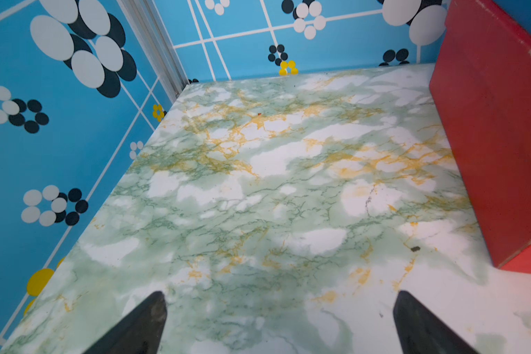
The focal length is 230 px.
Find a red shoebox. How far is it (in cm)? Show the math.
Pixel: (516, 109)
Opposite edges: (513, 20), (513, 270)
Apparent size = 270 − 20 = 250 px
Real size ≈ 17.3 cm
Depth = focal length × real size / apparent size = 230 × 17.3 / 250 = 15.9 cm
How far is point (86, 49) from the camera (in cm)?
32.9
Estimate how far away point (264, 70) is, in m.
0.463
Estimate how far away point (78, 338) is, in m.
0.197
